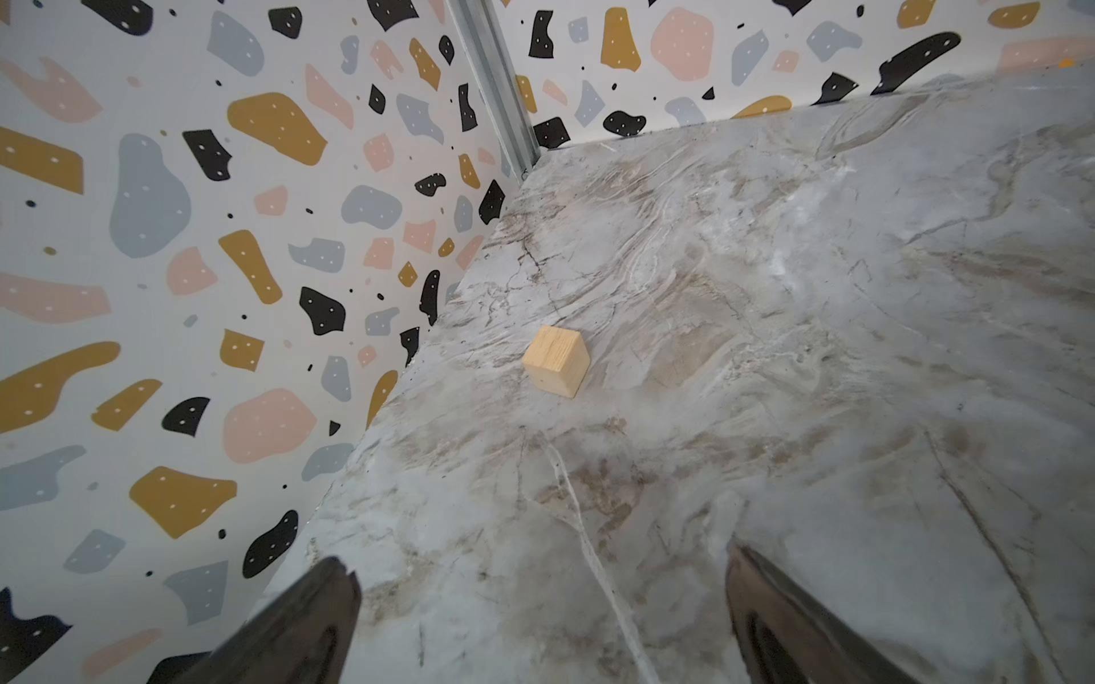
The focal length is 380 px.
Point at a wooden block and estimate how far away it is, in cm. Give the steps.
Location: (556, 357)
Opposite edges: (543, 389), (571, 330)
Span in pixels = √((571 − 543)² + (389 − 330)²) = 65 px
Real span ≈ 4.0 cm
Depth = focal length × real span ÷ span in pixels = 380 × 4.0 ÷ 65 = 23.4 cm
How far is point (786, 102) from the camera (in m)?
0.36
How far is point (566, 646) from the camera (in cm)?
17.1
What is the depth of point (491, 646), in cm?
18.1
